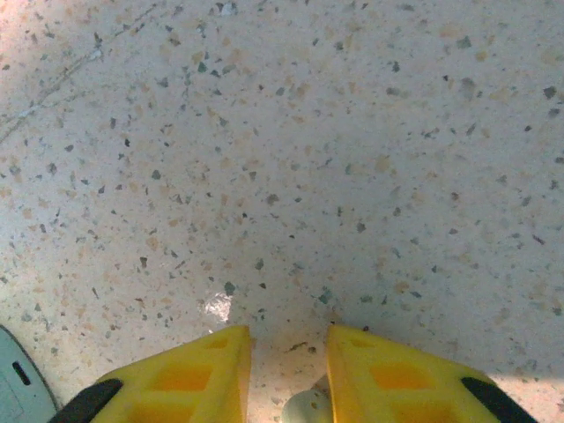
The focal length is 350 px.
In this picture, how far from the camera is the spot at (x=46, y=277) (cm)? 11.2 cm
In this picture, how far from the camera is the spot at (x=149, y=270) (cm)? 10.3 cm
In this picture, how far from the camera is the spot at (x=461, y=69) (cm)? 8.0 cm
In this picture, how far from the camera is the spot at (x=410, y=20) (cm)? 8.1 cm
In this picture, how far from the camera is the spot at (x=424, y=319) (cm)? 8.8 cm
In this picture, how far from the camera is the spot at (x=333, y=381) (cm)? 8.3 cm
